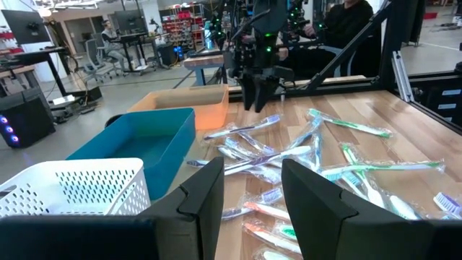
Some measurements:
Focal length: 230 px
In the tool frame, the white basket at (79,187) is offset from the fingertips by 26 centimeters to the left, 15 centimeters down and 22 centimeters forward.
